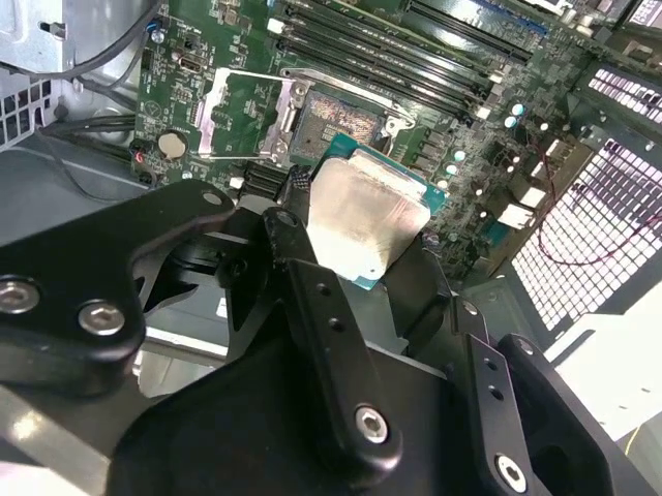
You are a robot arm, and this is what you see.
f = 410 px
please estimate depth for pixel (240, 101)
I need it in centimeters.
29.4 cm.
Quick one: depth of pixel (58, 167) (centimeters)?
30.7 cm.
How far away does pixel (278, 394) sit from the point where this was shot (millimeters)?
69 mm.
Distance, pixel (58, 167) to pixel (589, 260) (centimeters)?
37.6 cm.
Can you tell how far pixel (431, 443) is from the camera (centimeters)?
7.2 cm.
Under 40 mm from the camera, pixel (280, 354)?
No.
